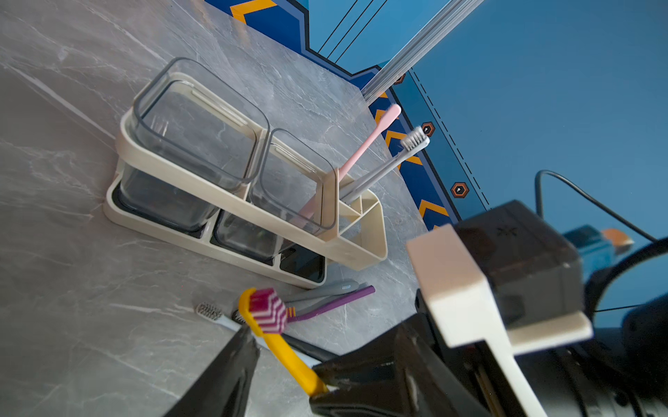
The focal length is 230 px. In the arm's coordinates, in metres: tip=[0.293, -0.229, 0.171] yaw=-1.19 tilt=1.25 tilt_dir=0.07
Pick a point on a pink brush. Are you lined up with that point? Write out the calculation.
Pink brush: pixel (393, 112)
Where the gripper would land, going straight down: (272, 349)
Gap right in the image ~ 0.050 m
Gap up in the image ~ 0.168 m
Image right, in the arm's axes = (cos(yaw), sin(yaw)) = (cos(-1.19), sin(-1.19)) = (0.372, -0.928)
Image up, in the arm's axes = (-sin(yaw), cos(yaw)) = (0.928, 0.372)
Move = gap right * image right + gap up * image up = 0.050 * (0.372, -0.928) + 0.168 * (0.928, 0.372) = (0.175, 0.016) m
Target = tip + move = (0.293, -0.229) + (0.175, 0.016) = (0.468, -0.213) m
Distance to move = sqrt(0.175**2 + 0.016**2) = 0.176 m
Lined up (within 0.02 m)? 0.176 >= 0.02, so no
